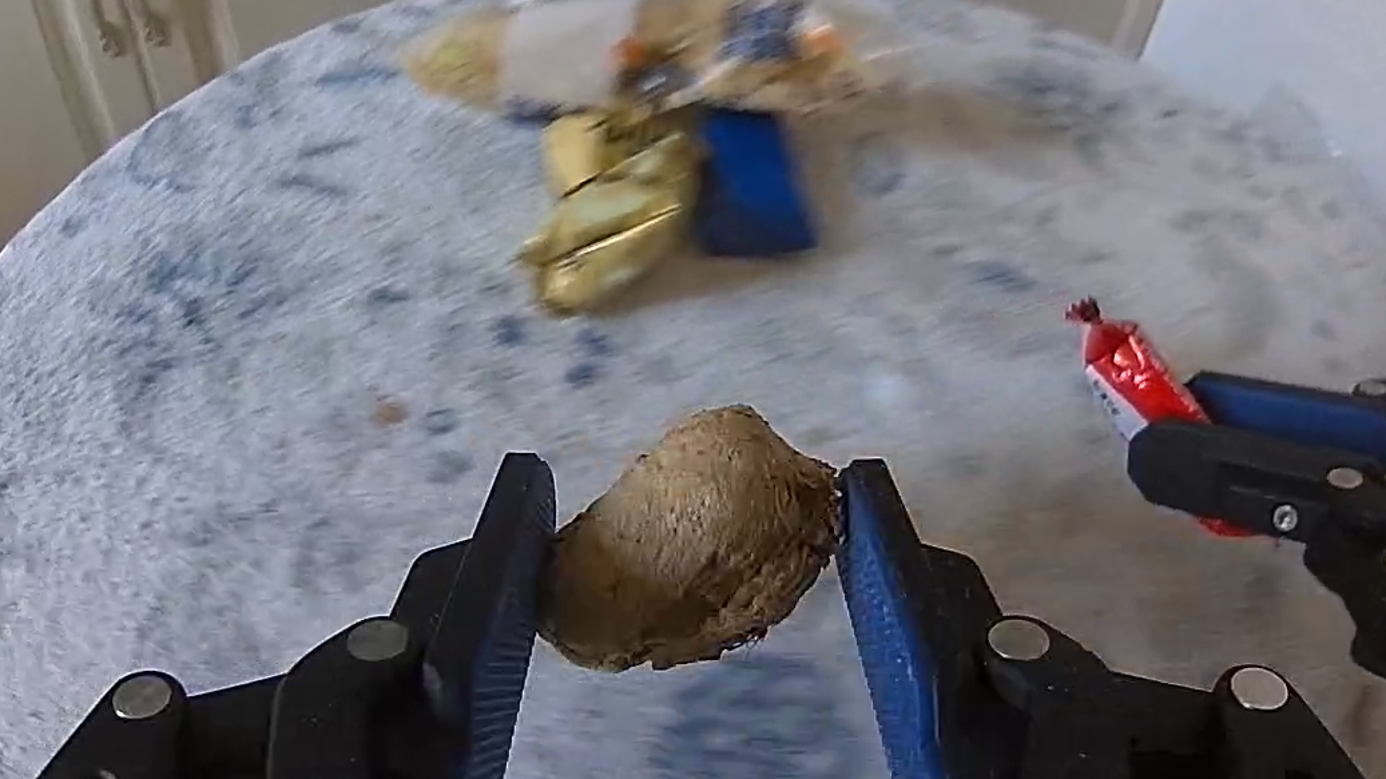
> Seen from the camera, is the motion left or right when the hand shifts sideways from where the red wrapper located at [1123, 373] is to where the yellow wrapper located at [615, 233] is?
Left.
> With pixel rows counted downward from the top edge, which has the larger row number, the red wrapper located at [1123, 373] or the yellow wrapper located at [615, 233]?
The red wrapper.
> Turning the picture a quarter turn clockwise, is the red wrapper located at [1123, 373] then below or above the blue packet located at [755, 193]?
Below.
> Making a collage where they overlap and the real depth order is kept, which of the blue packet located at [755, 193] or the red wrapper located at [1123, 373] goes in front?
The red wrapper.
